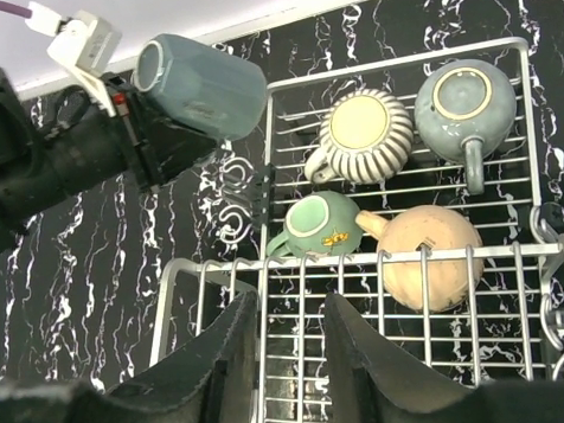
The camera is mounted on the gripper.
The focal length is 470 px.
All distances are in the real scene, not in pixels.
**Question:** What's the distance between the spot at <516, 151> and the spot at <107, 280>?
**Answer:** 0.597 m.

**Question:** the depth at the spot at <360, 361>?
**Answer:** 0.086 m.

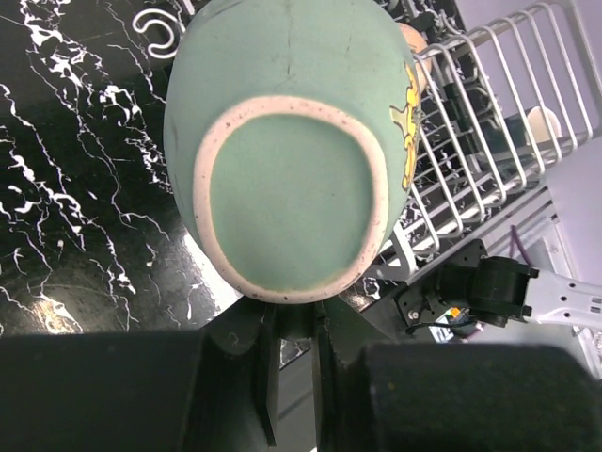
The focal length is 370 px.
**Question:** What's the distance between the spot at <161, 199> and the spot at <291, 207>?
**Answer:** 0.382 m.

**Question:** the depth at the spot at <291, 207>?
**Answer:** 0.078 m.

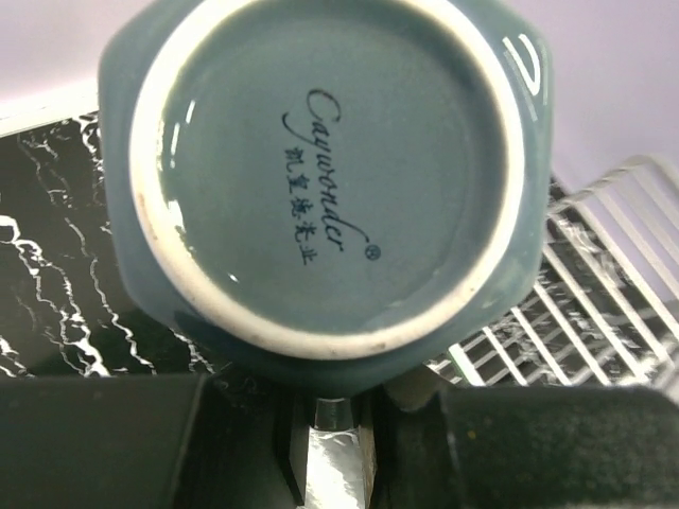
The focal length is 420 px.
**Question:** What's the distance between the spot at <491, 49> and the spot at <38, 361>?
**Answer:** 0.488 m.

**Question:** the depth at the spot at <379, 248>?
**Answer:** 0.070 m.

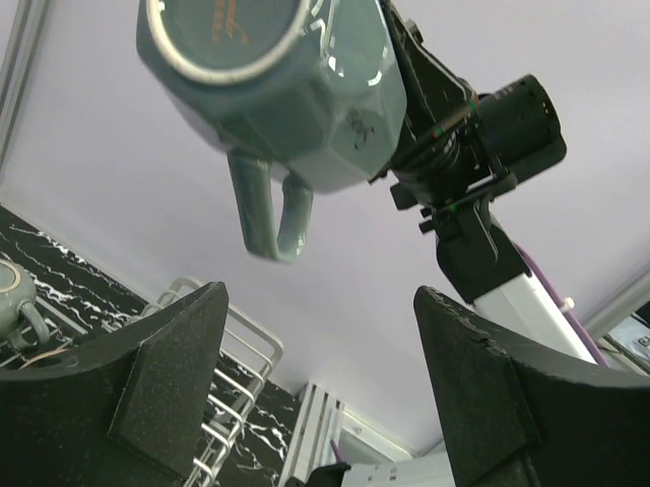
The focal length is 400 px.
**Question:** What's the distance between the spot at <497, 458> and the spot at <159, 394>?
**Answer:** 0.076 m.

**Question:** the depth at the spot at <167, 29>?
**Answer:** 0.108 m.

